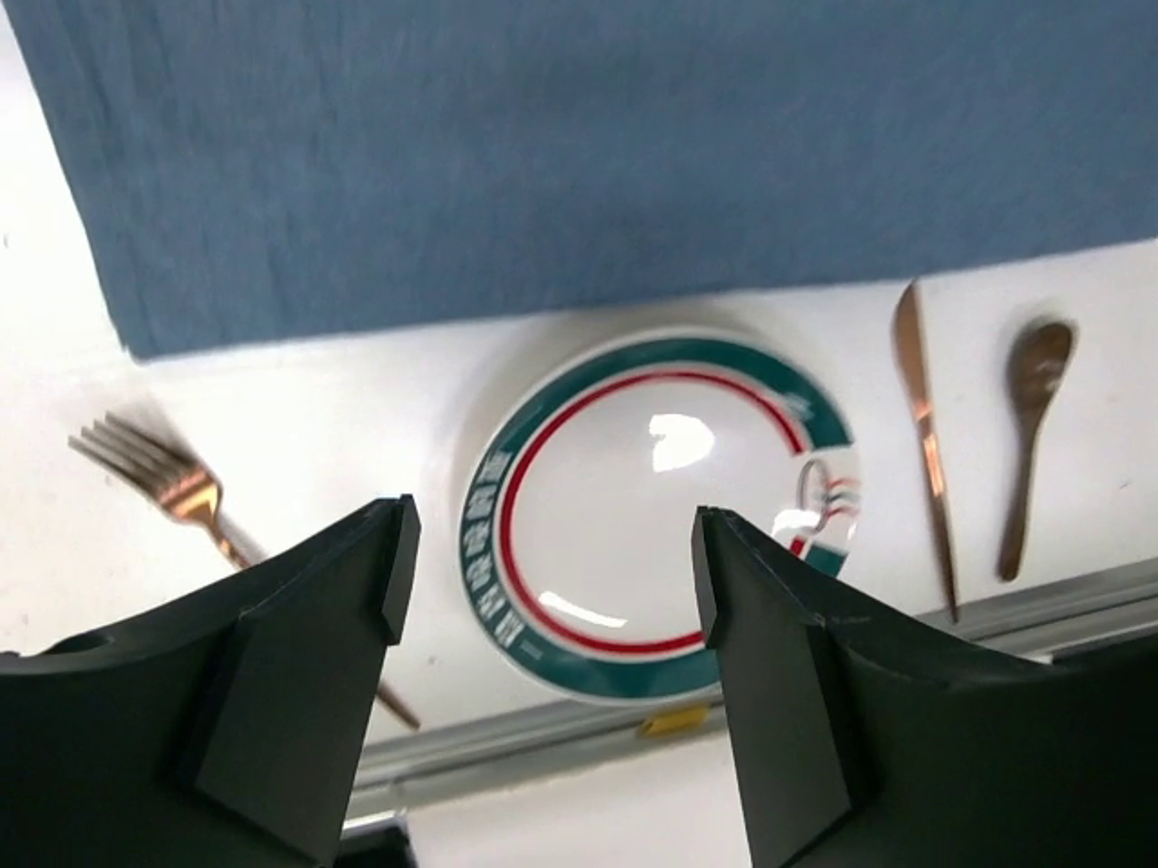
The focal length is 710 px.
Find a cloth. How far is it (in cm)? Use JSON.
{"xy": [292, 167], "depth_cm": 26.2}
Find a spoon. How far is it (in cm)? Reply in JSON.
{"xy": [1043, 348], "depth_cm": 35.1}
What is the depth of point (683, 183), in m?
0.291
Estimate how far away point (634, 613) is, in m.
0.376
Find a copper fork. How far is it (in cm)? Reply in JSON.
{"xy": [167, 474], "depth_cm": 29.6}
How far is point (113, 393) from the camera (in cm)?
28.3
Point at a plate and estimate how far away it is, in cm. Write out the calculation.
Position in the image: (657, 425)
Edge pixels: (499, 649), (805, 375)
Size in the image = √((805 − 499)² + (649 − 375)²) = 411 px
Actual size ≈ 19.3 cm
Distance = focal length × actual size / size in the image = 710 × 19.3 / 411 = 33.3 cm
